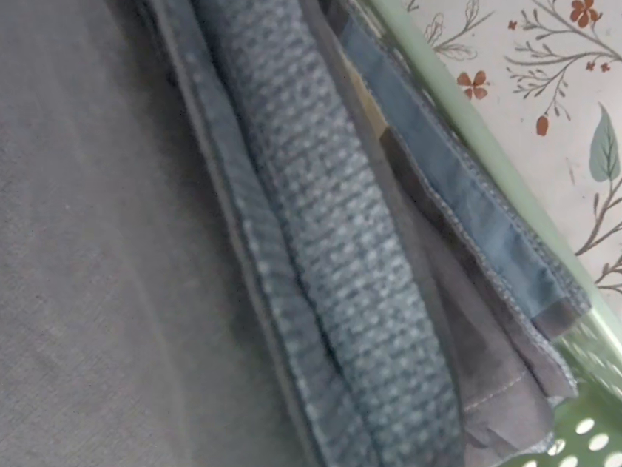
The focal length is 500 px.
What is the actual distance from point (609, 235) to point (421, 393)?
187 mm

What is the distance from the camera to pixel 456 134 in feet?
0.468

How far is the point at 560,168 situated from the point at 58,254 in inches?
7.77

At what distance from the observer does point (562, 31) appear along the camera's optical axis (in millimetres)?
220

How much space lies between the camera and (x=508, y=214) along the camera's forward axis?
0.132m

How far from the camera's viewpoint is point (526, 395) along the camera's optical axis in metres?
0.127

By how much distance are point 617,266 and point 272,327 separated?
202 millimetres

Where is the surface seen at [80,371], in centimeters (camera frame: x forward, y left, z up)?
(15.9, 6.5, -3.8)

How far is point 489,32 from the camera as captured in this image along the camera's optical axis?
22.8 centimetres

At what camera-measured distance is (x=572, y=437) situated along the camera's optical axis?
180 mm

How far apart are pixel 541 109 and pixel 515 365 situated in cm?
13.8

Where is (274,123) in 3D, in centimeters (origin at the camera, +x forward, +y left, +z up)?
(8.5, 0.5, 1.6)

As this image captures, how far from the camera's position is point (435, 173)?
0.140m

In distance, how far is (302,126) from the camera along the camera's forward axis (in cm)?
8.5

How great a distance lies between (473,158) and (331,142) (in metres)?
0.071

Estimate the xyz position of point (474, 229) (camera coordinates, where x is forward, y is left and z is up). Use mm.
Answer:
(136, -47, 1)

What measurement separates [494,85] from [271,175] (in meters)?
0.178

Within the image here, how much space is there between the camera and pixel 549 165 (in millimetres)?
220
